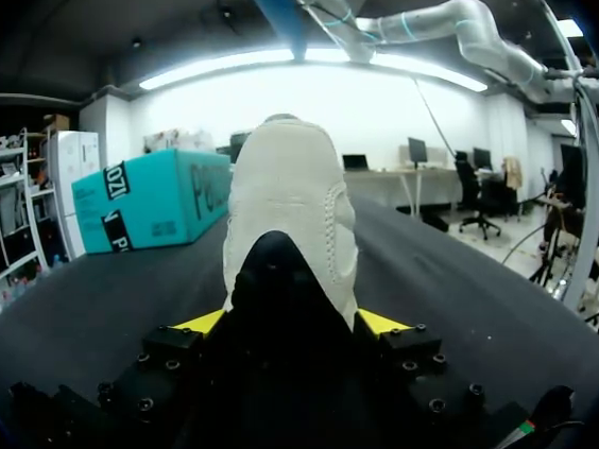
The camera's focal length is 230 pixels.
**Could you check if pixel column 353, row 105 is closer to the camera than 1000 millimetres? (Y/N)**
N

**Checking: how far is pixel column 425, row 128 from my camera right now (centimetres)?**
306.3 centimetres

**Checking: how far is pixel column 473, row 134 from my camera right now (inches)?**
121.8 inches

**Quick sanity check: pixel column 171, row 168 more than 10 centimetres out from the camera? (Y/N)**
Y

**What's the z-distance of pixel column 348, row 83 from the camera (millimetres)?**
2864 millimetres

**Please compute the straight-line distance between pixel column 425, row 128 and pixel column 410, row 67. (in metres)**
1.072 metres

